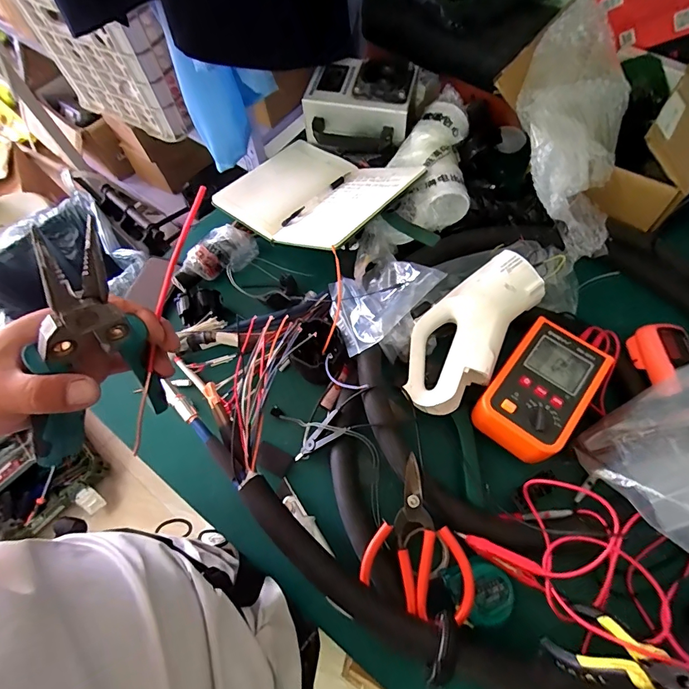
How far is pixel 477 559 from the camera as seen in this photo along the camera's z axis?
446mm

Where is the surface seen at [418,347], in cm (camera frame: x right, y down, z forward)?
(9.8, 0.3, 54.9)

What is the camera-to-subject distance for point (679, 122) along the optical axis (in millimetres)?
550

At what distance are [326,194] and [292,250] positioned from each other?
0.118 metres

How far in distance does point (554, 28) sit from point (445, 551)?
732 mm

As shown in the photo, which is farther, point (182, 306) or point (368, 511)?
point (182, 306)

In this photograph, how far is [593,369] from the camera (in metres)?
0.493

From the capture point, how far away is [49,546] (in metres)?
0.312

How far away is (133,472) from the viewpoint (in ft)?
4.338

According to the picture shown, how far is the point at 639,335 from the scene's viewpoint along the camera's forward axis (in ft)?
1.739

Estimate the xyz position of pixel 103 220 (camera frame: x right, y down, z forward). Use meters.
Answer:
(-0.665, -0.343, 1.141)

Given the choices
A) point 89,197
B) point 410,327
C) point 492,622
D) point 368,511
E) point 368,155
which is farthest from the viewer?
point 89,197

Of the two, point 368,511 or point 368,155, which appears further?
point 368,155

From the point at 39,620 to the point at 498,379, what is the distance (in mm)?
456

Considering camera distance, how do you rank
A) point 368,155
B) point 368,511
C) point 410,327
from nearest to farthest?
point 368,511
point 410,327
point 368,155

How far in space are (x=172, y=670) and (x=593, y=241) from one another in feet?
2.140

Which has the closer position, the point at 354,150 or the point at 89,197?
the point at 354,150

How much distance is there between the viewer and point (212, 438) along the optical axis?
46.2 centimetres

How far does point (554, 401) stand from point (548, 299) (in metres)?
0.195

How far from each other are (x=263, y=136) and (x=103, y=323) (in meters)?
0.849

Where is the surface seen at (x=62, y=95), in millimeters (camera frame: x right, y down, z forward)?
(-1106, -975, 1618)

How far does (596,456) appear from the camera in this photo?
0.475 meters

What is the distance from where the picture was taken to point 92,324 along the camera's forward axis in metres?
0.244
